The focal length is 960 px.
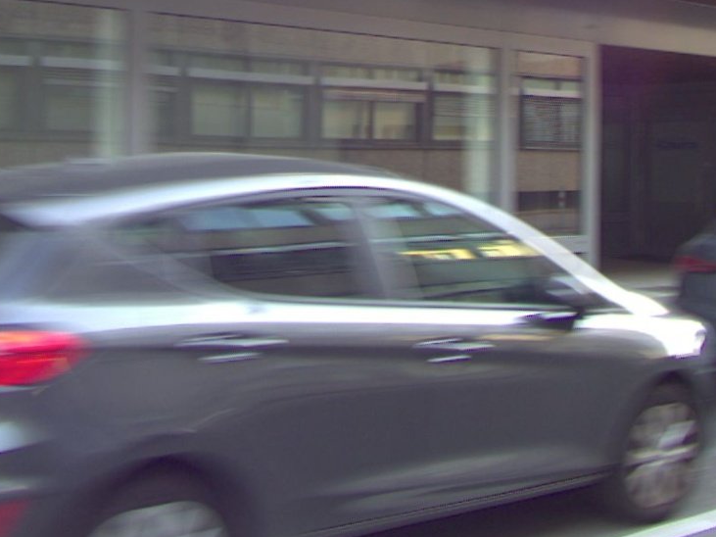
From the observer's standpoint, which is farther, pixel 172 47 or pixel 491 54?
pixel 172 47

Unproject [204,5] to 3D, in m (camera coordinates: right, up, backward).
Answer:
(-1.14, 1.87, -6.95)

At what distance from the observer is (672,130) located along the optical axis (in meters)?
15.2

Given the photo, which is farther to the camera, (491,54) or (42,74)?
(42,74)

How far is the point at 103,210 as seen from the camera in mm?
2911

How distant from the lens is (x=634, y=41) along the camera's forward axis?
11.0 m

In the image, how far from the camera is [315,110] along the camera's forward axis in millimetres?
14252

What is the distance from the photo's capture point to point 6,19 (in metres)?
11.1

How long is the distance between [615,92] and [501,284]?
12.3m

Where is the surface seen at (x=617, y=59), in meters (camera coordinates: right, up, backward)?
(3.31, 2.63, -13.03)

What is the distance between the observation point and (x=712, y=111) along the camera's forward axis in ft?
48.5

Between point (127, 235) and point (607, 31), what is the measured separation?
26.4ft

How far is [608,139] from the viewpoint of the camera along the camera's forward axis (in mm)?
15586

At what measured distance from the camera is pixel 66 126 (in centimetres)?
1186

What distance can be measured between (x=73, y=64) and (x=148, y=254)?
964 cm

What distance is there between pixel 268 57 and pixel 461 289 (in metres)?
10.3

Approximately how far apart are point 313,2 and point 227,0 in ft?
2.72

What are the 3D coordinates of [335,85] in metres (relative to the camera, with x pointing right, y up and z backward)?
(-0.35, 2.61, -14.37)

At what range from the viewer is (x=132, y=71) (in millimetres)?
6645

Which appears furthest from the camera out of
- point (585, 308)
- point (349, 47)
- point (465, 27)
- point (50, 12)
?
point (349, 47)

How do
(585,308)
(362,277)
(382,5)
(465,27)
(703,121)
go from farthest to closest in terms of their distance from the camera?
(703,121), (465,27), (382,5), (585,308), (362,277)

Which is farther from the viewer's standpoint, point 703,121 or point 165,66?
point 703,121

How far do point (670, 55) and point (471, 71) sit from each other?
441 centimetres
